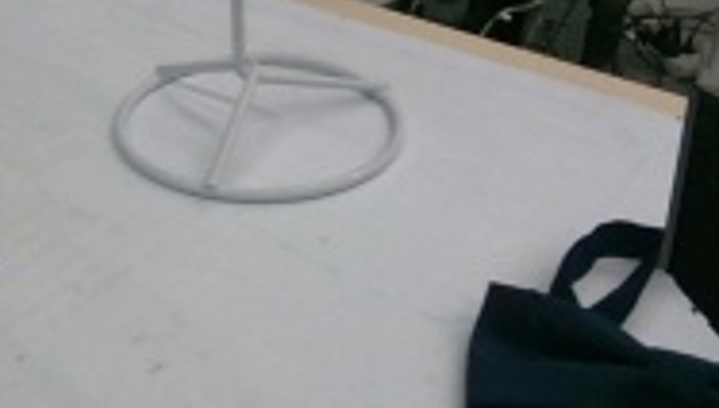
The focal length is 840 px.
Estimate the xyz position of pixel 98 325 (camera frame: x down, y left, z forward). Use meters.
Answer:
(0.041, 0.088, 0.279)

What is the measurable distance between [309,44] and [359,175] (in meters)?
0.146

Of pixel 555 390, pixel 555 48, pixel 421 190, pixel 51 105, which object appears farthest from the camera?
pixel 555 48

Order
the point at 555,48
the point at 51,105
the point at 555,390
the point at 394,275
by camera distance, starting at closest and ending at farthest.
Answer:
the point at 555,390 → the point at 394,275 → the point at 51,105 → the point at 555,48

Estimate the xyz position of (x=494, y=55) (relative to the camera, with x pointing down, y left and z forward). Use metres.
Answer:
(-0.092, -0.081, 0.524)

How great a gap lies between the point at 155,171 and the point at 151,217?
2.9 centimetres

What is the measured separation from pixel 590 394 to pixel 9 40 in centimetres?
36.9

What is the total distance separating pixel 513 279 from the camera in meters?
0.317

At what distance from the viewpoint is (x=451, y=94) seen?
1.430 ft

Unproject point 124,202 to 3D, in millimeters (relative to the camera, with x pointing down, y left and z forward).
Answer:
(0, 97, 338)

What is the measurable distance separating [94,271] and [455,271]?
0.132 m

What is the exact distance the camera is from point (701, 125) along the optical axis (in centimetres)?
9.9

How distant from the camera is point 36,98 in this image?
1.338ft

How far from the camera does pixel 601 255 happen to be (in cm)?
32.7

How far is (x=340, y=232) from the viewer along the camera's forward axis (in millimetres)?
332

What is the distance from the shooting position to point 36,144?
37.1 cm

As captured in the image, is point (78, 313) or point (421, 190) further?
point (421, 190)

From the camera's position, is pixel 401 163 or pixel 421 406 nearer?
pixel 421 406

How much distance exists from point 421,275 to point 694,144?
0.217 meters

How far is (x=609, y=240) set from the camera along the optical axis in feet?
1.060

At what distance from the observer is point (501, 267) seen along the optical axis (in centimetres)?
32.2

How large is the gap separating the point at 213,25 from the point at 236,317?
25.5 centimetres
